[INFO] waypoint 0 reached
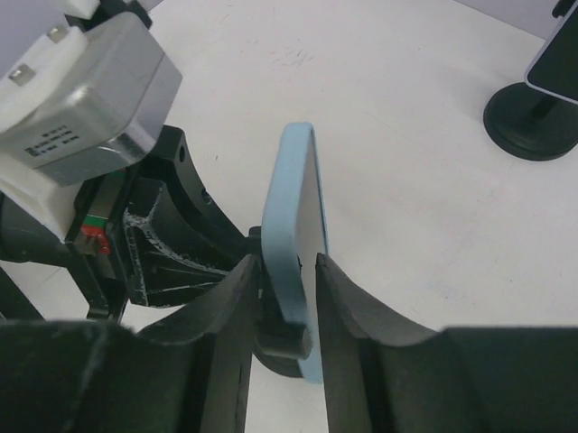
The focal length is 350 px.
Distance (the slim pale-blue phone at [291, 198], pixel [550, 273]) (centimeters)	37.7
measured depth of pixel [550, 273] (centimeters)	37.2
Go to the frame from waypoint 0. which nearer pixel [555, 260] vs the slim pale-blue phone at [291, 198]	slim pale-blue phone at [291, 198]
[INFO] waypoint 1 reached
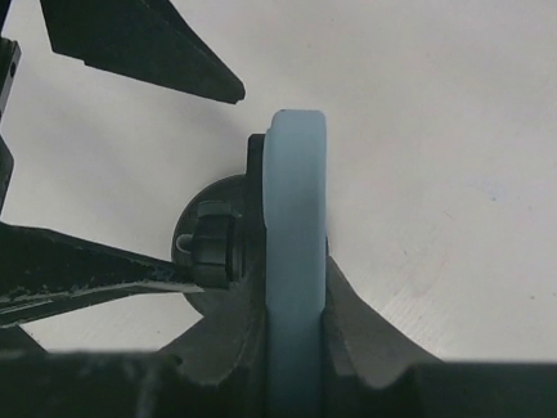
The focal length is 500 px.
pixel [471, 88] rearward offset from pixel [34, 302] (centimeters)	24.8
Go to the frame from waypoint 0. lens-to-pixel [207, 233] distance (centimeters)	19.1
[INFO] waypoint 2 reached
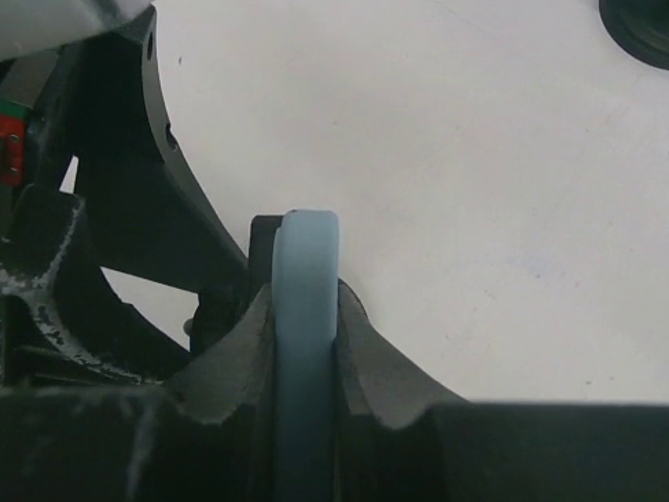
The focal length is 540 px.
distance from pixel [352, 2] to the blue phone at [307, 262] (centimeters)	38.8
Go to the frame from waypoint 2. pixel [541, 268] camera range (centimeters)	38.9
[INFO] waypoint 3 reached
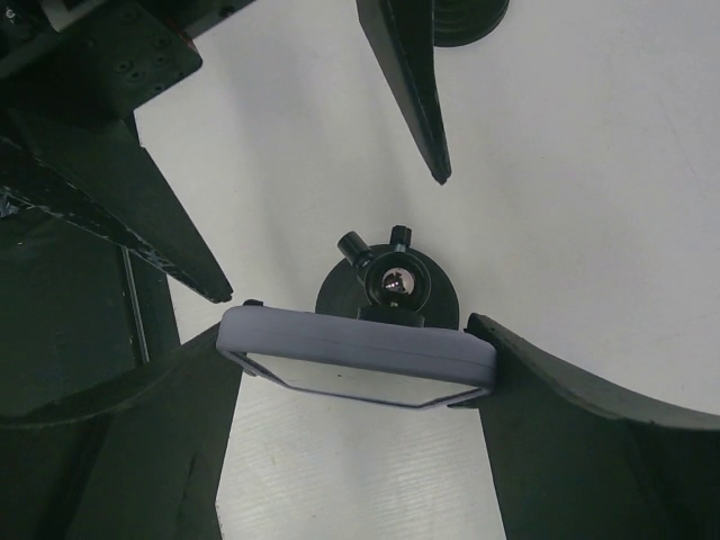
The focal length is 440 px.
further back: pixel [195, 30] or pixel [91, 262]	pixel [91, 262]
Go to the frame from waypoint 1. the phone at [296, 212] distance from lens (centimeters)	10.6
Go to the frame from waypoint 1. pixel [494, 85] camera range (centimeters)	38.6
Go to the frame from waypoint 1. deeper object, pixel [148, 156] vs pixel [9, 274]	pixel [148, 156]
